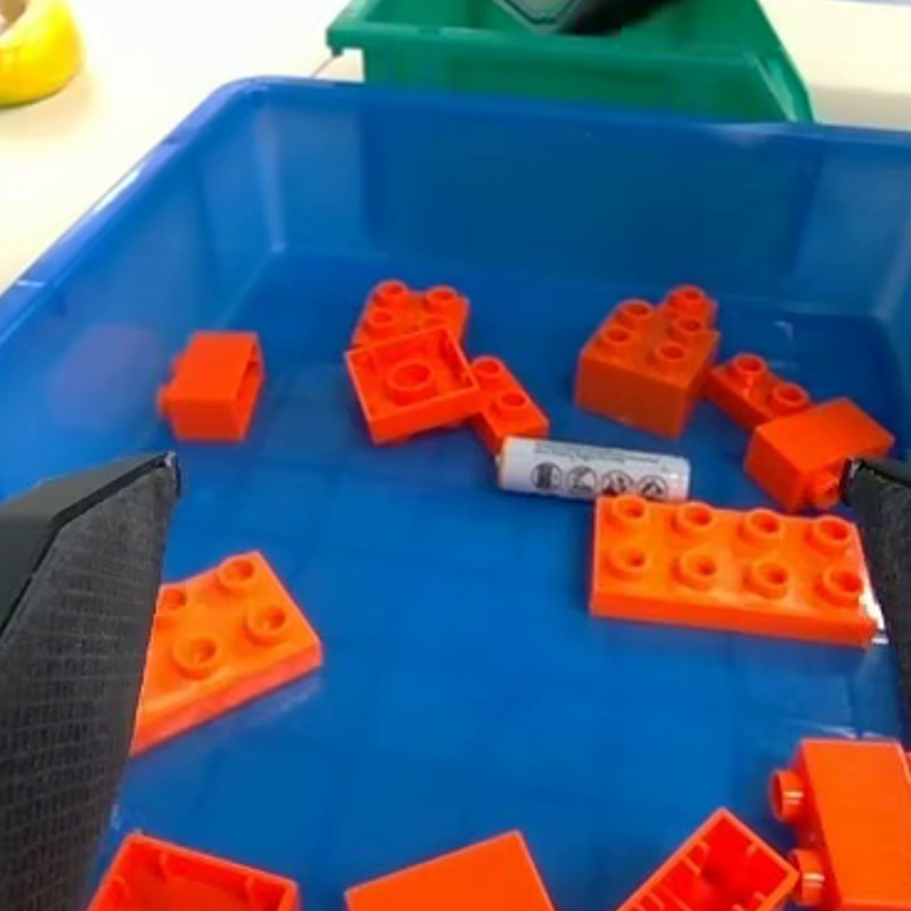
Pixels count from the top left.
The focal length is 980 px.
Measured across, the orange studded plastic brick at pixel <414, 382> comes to 3.1 cm.
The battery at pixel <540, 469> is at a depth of 24.0 cm.
